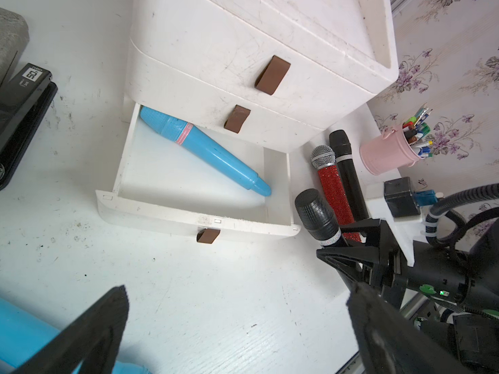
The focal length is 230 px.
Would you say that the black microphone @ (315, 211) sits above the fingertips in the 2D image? yes
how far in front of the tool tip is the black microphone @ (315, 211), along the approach 0.187 m
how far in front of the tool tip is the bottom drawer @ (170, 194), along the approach 0.223 m
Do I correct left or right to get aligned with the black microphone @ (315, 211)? right
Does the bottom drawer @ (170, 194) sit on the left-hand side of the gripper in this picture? yes
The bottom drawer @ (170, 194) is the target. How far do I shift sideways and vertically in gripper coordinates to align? 0.103 m left, 0.099 m down
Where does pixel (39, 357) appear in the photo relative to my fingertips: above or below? below
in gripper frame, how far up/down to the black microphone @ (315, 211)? 0.101 m down
